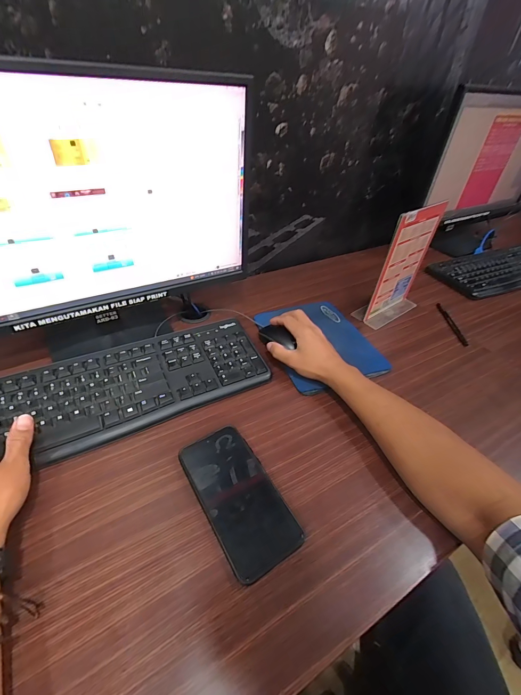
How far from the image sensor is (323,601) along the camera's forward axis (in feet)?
0.98

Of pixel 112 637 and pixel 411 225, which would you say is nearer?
pixel 112 637

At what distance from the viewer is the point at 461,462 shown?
341 mm

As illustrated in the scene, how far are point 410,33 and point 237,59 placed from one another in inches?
15.34

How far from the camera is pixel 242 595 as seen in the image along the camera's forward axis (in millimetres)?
297

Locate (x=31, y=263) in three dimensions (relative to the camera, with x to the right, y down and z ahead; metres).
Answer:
(-0.294, -0.108, 0.406)

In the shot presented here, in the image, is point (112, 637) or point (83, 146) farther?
point (83, 146)

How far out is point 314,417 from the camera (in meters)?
0.46

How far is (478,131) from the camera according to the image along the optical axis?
765 mm

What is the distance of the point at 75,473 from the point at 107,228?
314 millimetres

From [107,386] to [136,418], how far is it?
6.6cm

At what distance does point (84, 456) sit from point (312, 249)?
70.7 cm

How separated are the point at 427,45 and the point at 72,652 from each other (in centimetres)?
108.7

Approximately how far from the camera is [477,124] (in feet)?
2.53

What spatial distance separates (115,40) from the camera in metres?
0.42

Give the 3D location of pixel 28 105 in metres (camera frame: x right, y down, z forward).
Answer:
(-0.236, -0.247, 0.322)

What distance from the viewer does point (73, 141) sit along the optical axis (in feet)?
1.17

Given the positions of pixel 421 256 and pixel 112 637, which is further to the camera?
pixel 421 256

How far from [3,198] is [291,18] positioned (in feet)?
1.68

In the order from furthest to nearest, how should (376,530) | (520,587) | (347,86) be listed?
(347,86), (376,530), (520,587)

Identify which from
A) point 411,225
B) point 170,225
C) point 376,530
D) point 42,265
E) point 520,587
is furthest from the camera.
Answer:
point 411,225

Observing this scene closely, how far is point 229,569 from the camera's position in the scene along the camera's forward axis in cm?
31.2

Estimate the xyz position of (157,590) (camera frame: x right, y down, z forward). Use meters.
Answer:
(-0.097, 0.229, 0.298)
